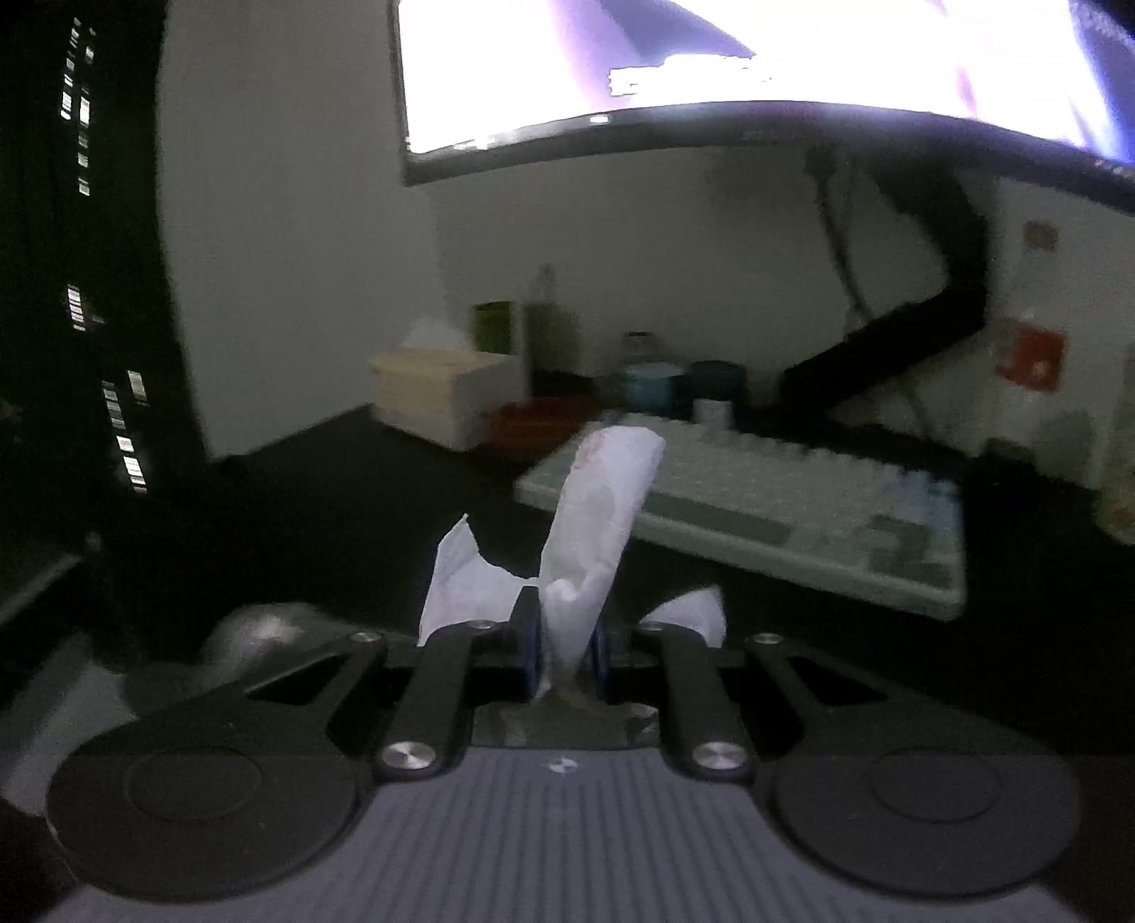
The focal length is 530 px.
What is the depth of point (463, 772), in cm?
5.2
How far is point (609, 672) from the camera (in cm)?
8.5
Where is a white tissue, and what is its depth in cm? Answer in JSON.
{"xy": [691, 610], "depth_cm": 12.6}
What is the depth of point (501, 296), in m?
0.752
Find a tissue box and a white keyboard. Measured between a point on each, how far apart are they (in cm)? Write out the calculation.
Tissue box: at (439, 395), depth ≈ 48.7 cm
White keyboard: at (869, 530), depth ≈ 30.4 cm
Offset across the image ≈ 33.3 cm
Depth offset = 48.7 − 30.4 = 18.3 cm
Distance = √(offset across the image² + depth offset²) = √(33.3² + 18.3²) = 38.0 cm
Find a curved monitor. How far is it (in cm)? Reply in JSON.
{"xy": [778, 62], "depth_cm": 22.5}
